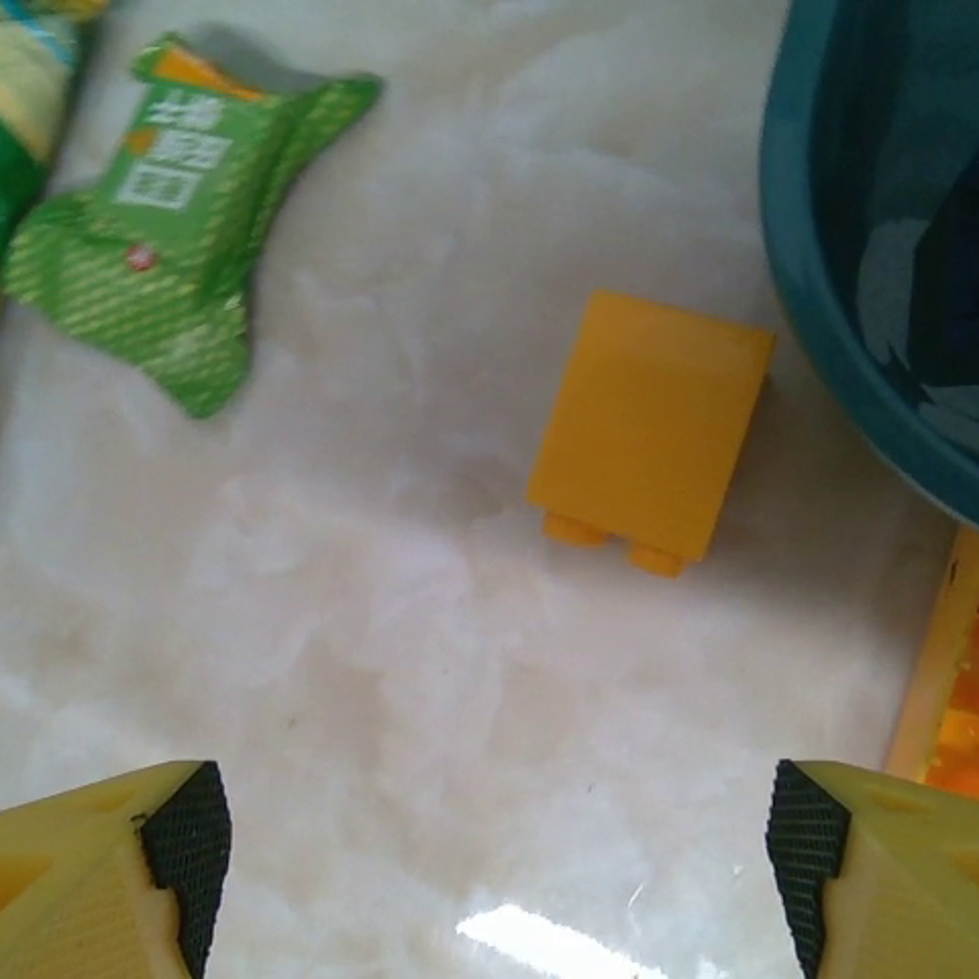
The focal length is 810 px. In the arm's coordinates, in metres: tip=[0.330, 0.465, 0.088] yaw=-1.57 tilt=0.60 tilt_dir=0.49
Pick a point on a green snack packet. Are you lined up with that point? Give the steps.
Green snack packet: pixel (180, 202)
Where the gripper would land if it went straight down: (608, 695)
Gap right in the image ~ -0.088 m
Gap up in the image ~ 0.105 m
Image right, in the arm's axes = (cos(yaw), sin(yaw)) = (cos(-1.57), sin(-1.57)) = (0.001, -1.000)
Image up, in the arm's axes = (-sin(yaw), cos(yaw)) = (1.000, 0.001)
Move = gap right * image right + gap up * image up = -0.088 * (0.001, -1.000) + 0.105 * (1.000, 0.001) = (0.105, 0.088) m
Goal = tip + move = (0.330, 0.465) + (0.105, 0.088) = (0.435, 0.553) m
Distance to move = sqrt(0.105**2 + 0.088**2) = 0.137 m
Lined up (within 0.02 m)? 0.137 >= 0.02, so no
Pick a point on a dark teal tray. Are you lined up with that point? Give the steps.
Dark teal tray: pixel (810, 225)
Where the gripper would land if it went straight down: (608, 695)
Gap right in the image ~ 0.036 m
Gap up in the image ~ 0.067 m
Image right, in the arm's axes = (cos(yaw), sin(yaw)) = (cos(-1.57), sin(-1.57)) = (0.001, -1.000)
Image up, in the arm's axes = (-sin(yaw), cos(yaw)) = (1.000, 0.001)
Move = gap right * image right + gap up * image up = 0.036 * (0.001, -1.000) + 0.067 * (1.000, 0.001) = (0.067, -0.036) m
Goal = tip + move = (0.330, 0.465) + (0.067, -0.036) = (0.397, 0.429) m
Distance to move = sqrt(0.067**2 + (-0.036)**2) = 0.076 m
Lined up (within 0.02 m)? 0.076 >= 0.02, so no
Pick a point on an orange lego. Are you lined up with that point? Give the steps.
Orange lego: pixel (649, 425)
Where the gripper would land if it went straight down: (608, 695)
Gap right in the image ~ 0.013 m
Gap up in the image ~ 0.050 m
Image right, in the arm's axes = (cos(yaw), sin(yaw)) = (cos(-1.57), sin(-1.57)) = (0.001, -1.000)
Image up, in the arm's axes = (-sin(yaw), cos(yaw)) = (1.000, 0.001)
Move = gap right * image right + gap up * image up = 0.013 * (0.001, -1.000) + 0.050 * (1.000, 0.001) = (0.050, -0.013) m
Goal = tip + move = (0.330, 0.465) + (0.050, -0.013) = (0.380, 0.452) m
Distance to move = sqrt(0.050**2 + (-0.013)**2) = 0.052 m
Lined up (within 0.02 m)? 0.052 >= 0.02, so no
